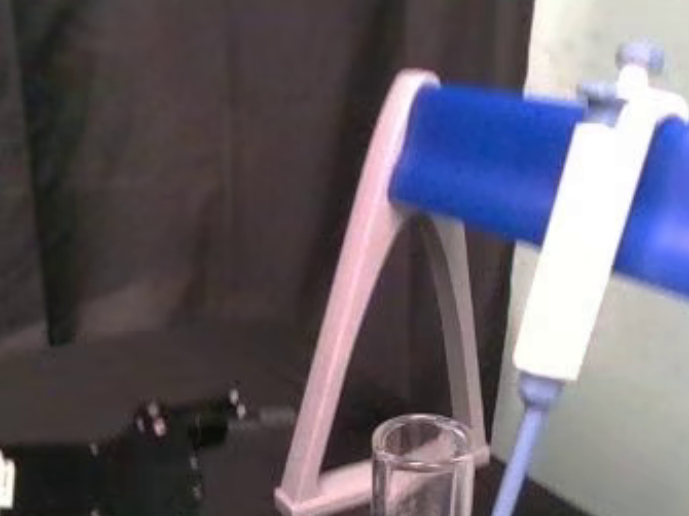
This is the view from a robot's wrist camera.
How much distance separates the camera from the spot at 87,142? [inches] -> Approx. 28.5in
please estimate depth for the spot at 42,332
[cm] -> Approx. 75.3cm
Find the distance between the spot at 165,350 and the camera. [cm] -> Approx. 75.9cm
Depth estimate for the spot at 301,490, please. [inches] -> Approx. 20.0in
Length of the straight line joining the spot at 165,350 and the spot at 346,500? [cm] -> Approx. 29.8cm
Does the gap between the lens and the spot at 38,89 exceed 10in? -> Yes
